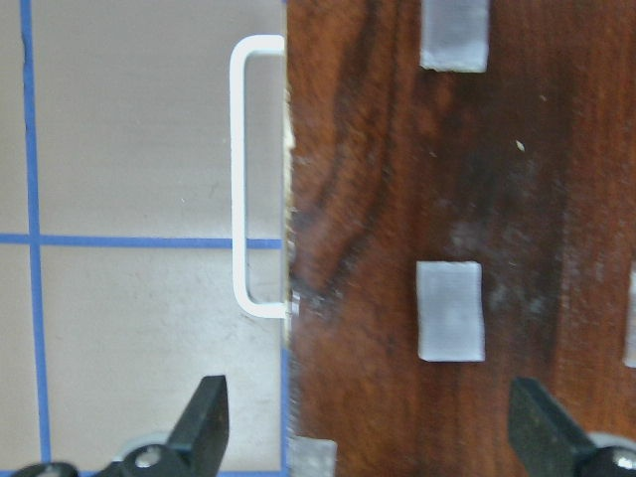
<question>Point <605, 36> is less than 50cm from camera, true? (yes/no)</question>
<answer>Yes.</answer>
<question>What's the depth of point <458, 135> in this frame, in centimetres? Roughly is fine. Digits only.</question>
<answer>25</answer>
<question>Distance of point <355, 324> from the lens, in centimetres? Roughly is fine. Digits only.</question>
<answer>26</answer>
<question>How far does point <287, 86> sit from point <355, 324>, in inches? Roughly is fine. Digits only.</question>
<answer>5</answer>
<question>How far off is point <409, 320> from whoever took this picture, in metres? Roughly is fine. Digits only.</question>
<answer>0.26</answer>
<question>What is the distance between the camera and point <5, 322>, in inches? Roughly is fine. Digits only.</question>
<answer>18</answer>
